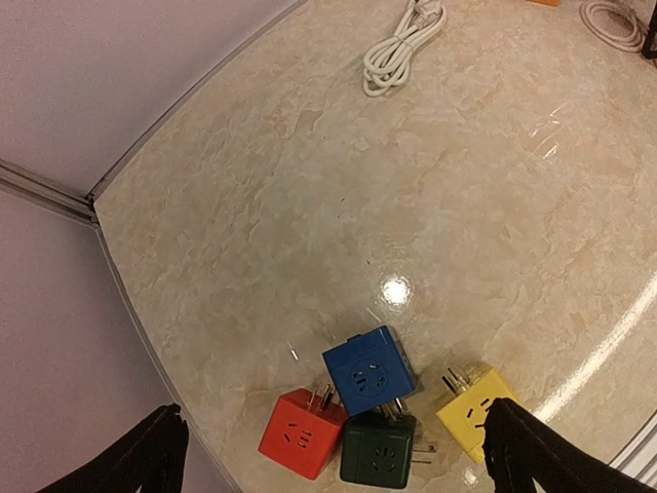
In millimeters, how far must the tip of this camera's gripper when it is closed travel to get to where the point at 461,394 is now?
196

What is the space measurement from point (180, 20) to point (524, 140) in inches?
18.71

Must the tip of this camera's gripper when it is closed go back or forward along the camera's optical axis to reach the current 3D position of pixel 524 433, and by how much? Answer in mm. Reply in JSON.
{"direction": "back", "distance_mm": 23}

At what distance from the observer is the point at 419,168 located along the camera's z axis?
1.199 feet

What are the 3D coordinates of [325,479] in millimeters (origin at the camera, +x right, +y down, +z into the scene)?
(-4, 234, 316)

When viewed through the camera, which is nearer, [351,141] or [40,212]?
[351,141]

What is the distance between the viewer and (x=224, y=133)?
0.45 meters

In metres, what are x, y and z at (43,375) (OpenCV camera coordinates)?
(-0.295, 0.132, 0.276)

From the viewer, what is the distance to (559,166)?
322 millimetres

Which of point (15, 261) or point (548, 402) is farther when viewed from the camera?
point (15, 261)

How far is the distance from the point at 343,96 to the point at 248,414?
1.251ft

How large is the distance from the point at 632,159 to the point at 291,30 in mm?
487

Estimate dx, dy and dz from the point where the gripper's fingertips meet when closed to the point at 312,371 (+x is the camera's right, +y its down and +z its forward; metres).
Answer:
(-0.018, 0.073, 0.253)

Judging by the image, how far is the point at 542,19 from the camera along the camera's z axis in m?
0.36

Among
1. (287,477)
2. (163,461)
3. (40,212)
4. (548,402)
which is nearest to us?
(163,461)

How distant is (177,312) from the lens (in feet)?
1.34

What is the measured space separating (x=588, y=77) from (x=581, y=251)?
0.23 m

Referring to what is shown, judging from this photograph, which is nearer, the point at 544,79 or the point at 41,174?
the point at 544,79

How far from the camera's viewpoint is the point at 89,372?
339mm

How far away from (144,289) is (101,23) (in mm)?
362

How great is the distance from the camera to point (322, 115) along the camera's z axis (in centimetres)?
41.5

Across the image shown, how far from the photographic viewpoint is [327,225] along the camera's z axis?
38.0cm

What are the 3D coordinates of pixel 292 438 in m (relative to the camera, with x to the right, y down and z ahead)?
(-0.032, 0.162, 0.278)

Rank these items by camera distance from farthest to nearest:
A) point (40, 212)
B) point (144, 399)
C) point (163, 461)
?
point (40, 212) > point (144, 399) > point (163, 461)

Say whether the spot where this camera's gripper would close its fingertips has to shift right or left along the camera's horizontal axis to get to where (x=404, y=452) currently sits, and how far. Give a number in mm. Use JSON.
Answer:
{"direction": "right", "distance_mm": 59}

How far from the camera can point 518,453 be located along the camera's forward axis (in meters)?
0.07

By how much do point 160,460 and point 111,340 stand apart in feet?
1.36
